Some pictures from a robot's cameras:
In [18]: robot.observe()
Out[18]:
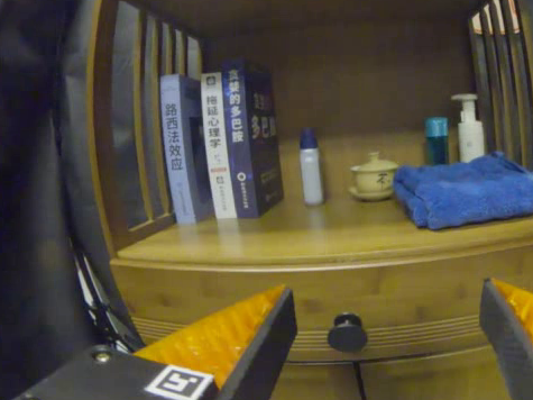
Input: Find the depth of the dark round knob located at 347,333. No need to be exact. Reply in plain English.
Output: 13 inches, roughly.
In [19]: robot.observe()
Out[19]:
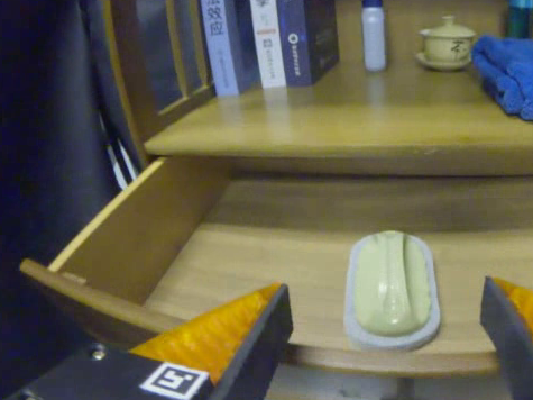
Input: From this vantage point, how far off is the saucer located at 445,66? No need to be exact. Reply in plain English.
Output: It's roughly 16 inches from the lens.
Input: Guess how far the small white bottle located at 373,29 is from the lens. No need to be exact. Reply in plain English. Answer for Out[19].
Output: It's about 17 inches away.
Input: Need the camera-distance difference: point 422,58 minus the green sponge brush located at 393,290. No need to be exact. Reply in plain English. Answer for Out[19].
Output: Roughly 7 inches farther from the camera.
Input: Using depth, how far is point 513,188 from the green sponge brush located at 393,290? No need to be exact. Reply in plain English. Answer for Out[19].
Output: About 9 inches apart.
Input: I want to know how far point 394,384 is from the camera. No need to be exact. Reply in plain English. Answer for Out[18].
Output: 14 inches.
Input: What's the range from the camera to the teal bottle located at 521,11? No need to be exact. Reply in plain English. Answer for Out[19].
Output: 14 inches or so.
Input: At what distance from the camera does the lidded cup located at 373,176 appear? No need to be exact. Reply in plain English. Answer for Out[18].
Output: Estimated at 22 inches.
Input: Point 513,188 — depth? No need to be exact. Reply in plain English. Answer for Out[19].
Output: Somewhere near 14 inches.
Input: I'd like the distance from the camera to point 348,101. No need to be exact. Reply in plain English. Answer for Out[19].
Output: Estimated at 15 inches.
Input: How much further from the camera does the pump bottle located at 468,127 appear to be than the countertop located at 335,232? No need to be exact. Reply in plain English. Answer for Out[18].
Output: 3 inches more distance.
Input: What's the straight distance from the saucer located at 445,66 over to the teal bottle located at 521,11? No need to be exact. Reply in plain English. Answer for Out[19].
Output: The distance is about 6 inches.
